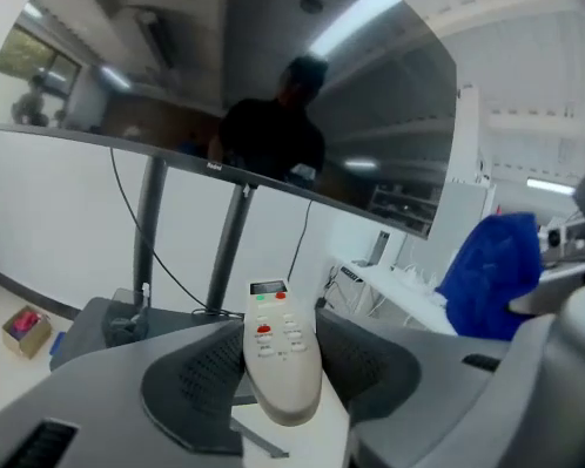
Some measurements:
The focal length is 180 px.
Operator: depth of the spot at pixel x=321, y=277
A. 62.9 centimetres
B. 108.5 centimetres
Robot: B
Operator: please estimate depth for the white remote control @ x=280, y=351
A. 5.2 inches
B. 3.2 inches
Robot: B
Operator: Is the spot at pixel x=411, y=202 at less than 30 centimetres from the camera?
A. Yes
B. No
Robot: B
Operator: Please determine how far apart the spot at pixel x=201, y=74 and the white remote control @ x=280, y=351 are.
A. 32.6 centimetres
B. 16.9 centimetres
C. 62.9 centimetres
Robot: A
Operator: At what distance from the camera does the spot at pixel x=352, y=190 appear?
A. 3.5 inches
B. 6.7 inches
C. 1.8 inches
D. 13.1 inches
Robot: D
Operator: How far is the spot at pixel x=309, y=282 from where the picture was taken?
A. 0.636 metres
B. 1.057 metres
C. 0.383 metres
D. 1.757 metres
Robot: B
